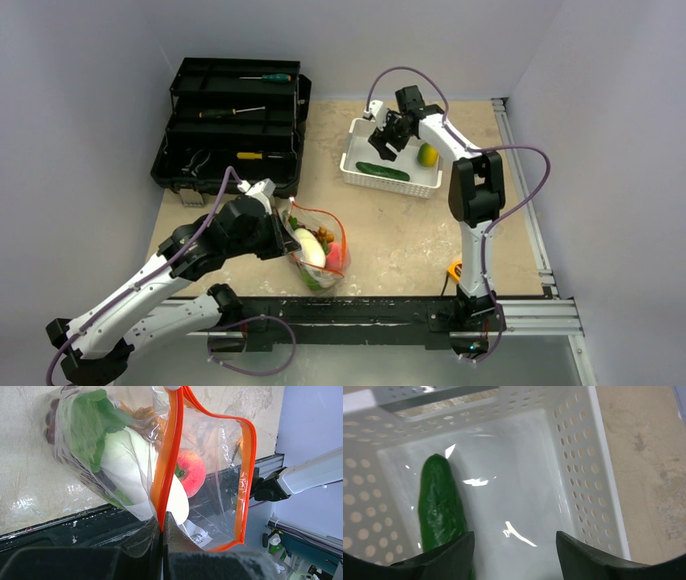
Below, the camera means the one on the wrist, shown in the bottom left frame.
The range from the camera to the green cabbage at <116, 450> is 0.167 m.
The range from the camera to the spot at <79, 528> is 0.301 m.
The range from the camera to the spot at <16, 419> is 0.225 m.
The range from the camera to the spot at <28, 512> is 0.256 m.
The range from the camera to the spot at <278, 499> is 0.441 m.
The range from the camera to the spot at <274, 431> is 0.631 m.
